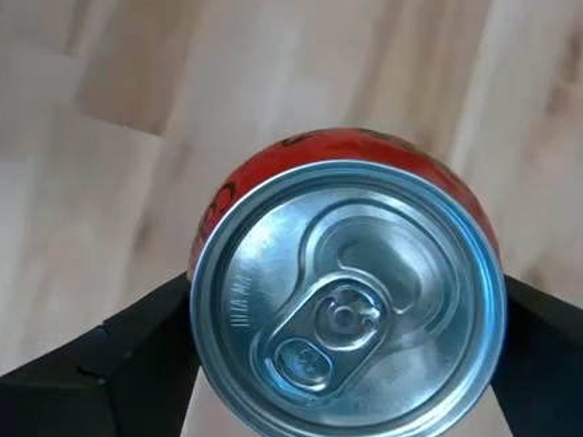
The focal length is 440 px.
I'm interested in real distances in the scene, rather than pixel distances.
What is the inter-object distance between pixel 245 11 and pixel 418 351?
17.0cm

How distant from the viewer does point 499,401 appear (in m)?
0.090

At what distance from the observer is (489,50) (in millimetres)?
212

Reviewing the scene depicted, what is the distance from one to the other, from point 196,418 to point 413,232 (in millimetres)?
163

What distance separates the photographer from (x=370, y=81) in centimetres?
20.3

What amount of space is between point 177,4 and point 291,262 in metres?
0.159

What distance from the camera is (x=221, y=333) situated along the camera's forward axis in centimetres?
7.8

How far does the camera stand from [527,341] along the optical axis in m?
0.079

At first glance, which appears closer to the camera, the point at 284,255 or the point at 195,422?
the point at 284,255

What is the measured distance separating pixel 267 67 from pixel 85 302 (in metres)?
0.129

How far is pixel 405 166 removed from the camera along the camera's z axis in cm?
7.0

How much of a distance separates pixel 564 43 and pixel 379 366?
0.731ft

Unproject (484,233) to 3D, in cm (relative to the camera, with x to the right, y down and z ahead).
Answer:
(3.2, 0.3, 7.0)

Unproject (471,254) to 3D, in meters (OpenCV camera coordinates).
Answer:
(0.030, 0.006, 0.072)

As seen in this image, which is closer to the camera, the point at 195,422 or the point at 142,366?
the point at 142,366

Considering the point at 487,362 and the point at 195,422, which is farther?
the point at 195,422

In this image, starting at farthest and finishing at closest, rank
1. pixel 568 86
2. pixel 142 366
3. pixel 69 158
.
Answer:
pixel 568 86 > pixel 69 158 > pixel 142 366

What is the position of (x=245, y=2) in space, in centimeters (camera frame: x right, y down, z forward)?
(-2.0, -9.6, 19.2)

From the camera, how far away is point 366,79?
202mm

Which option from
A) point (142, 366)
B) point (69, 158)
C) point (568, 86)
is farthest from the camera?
point (568, 86)

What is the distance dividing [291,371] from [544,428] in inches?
1.81

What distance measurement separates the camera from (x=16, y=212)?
0.590 ft

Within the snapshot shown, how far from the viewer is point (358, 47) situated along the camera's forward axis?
0.660ft
